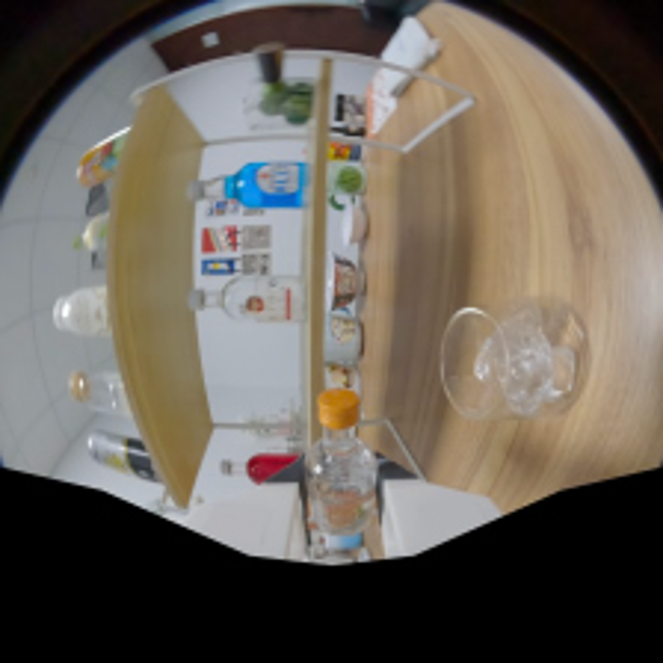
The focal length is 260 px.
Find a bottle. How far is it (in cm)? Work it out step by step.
Location: (244, 297)
Edge pixels: (247, 276), (247, 318)
Apparent size = 318 − 276 = 42 px
Physical size ≈ 3.2 cm
Depth = focal length × physical size ÷ apparent size = 260 × 3.2 ÷ 42 = 19.8 cm
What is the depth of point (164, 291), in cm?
24.4
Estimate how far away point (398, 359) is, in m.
0.419
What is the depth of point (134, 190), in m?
0.149
